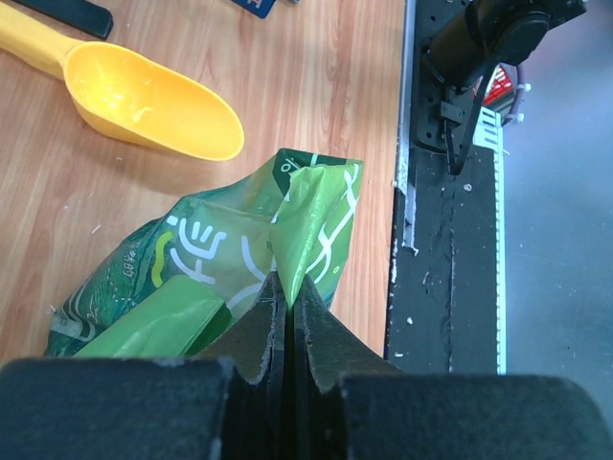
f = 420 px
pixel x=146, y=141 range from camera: 0.261 metres
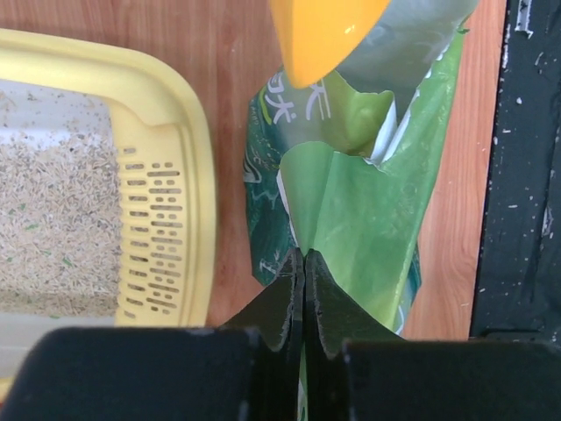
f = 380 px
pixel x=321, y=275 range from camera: 0.115 metres
